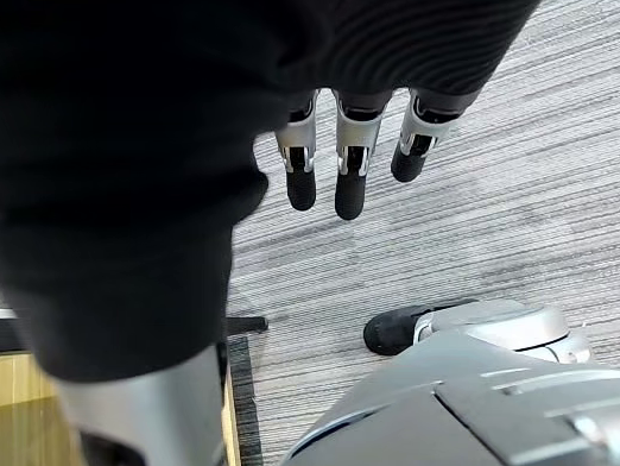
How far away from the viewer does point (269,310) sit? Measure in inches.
23.7 inches
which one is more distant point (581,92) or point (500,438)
Point (581,92)
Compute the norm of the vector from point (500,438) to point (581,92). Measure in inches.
23.5 inches
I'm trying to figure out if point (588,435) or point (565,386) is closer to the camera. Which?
Point (588,435)
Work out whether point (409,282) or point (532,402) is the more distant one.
Point (409,282)
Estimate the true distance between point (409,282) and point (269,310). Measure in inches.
9.3 inches
